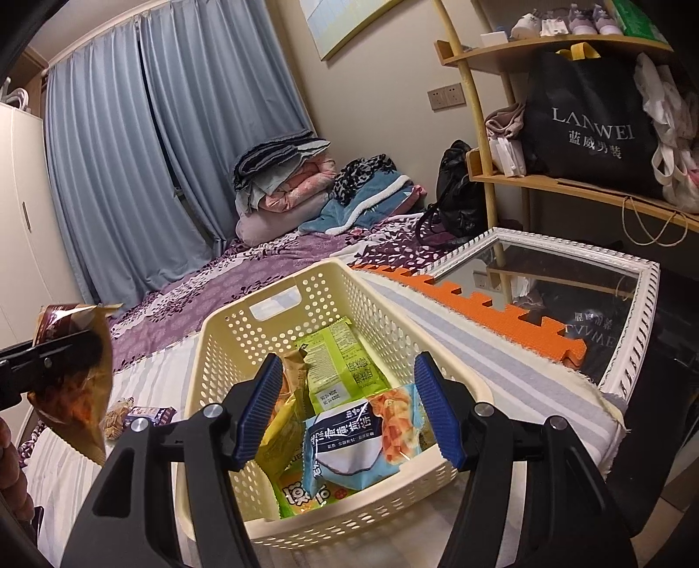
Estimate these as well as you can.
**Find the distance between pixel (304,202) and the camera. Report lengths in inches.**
54.3

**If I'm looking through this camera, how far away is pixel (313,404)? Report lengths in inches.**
9.6

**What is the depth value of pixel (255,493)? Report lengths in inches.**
6.8

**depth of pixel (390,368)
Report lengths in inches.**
11.0

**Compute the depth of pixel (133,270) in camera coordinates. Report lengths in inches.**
49.3

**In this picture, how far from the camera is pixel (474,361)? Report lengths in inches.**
10.0

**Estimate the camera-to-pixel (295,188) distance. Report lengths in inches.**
52.7

